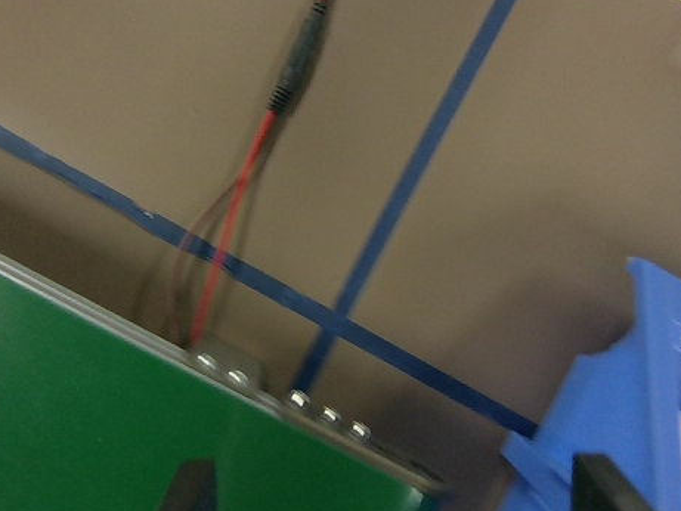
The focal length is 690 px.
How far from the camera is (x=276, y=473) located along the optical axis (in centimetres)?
28.3

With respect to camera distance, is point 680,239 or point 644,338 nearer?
point 644,338

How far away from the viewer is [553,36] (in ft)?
1.169

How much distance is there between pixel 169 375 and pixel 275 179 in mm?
118

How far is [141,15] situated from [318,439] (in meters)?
0.223

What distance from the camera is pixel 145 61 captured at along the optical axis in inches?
13.44

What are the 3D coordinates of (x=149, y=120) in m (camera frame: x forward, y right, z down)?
(0.343, -0.096, -0.068)

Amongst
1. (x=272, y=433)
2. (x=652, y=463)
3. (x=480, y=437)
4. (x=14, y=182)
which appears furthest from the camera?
(x=480, y=437)

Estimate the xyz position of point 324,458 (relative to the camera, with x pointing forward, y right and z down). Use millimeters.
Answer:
(283, -7, 83)

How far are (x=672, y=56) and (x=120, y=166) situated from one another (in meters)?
0.294

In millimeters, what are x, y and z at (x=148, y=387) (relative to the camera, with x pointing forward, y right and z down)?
(277, -77, 53)

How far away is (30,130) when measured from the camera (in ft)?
1.112

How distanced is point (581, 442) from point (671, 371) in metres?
0.058

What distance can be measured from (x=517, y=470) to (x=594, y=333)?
83 millimetres

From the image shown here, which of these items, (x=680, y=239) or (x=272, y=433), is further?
(x=680, y=239)

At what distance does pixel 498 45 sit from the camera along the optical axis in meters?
0.354

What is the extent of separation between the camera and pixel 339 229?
35.3 centimetres

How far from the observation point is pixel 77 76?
0.339 meters

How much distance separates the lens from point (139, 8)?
340 millimetres

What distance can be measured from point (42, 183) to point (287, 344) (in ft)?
0.481

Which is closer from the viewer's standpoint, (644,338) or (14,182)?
(644,338)

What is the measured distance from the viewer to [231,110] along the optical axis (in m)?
0.346

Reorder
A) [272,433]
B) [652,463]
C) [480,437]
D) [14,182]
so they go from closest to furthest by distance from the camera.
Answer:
[652,463]
[272,433]
[14,182]
[480,437]
